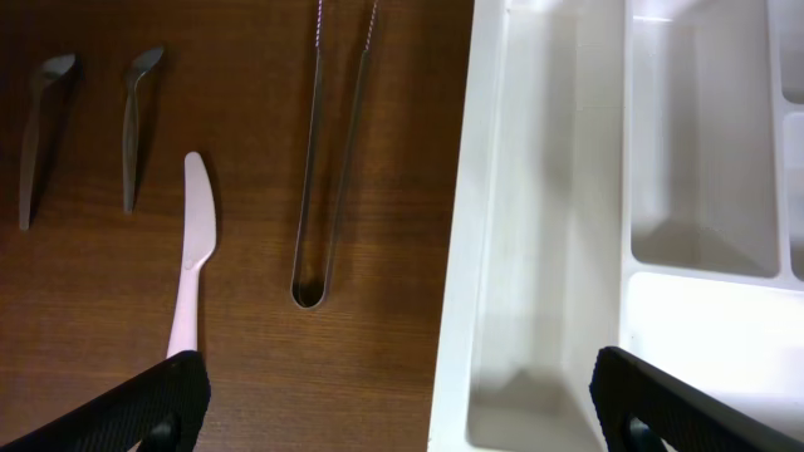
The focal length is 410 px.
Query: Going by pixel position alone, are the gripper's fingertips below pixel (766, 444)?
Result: No.
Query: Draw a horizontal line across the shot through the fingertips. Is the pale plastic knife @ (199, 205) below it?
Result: No.
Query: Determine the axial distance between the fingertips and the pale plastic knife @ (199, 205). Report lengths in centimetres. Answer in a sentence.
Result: Ignoring sideways offset, the pale plastic knife @ (199, 205) is ahead of the fingertips along the gripper's axis by 18.4 centimetres.
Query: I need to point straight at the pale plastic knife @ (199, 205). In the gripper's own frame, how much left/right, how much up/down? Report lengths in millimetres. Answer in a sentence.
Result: To center the pale plastic knife @ (199, 205) on the tool axis, the gripper moves 139 millimetres to the left and 36 millimetres down.
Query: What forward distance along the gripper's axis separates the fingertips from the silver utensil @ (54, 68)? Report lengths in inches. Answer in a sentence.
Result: Ignoring sideways offset, the silver utensil @ (54, 68) is ahead of the fingertips along the gripper's axis by 9.8 inches.
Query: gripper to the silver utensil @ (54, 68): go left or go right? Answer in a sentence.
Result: Compared with the jaws, the silver utensil @ (54, 68) is off to the left.
